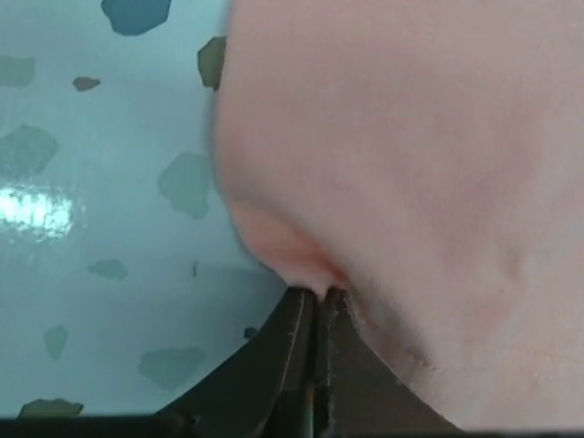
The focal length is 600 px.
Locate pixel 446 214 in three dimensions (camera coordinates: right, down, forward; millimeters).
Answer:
(41, -1, 153)

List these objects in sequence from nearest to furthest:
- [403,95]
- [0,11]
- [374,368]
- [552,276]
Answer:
[374,368]
[0,11]
[403,95]
[552,276]

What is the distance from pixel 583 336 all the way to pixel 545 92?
0.252ft

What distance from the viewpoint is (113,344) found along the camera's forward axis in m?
0.147

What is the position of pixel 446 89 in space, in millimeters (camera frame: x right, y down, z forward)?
(39, -32, 145)

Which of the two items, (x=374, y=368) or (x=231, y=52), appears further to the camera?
(x=231, y=52)

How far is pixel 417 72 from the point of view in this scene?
142 mm

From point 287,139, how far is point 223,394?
71mm

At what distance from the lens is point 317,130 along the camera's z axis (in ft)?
0.466

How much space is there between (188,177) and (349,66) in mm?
46

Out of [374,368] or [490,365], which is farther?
[490,365]

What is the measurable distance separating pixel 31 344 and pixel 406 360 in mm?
95

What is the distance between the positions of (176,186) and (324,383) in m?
0.068

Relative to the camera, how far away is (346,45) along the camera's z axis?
0.137m

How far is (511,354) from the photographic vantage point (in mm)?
170

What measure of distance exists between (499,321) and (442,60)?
0.246 ft

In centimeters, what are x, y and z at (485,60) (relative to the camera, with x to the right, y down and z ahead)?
(4.9, -4.0, 14.4)

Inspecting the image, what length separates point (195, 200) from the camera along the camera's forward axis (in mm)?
141

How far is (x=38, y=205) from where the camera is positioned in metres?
0.135

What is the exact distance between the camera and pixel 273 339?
107mm

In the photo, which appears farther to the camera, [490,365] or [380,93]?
[490,365]

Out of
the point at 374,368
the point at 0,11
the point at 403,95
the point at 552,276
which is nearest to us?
the point at 374,368

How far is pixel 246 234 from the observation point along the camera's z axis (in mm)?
145
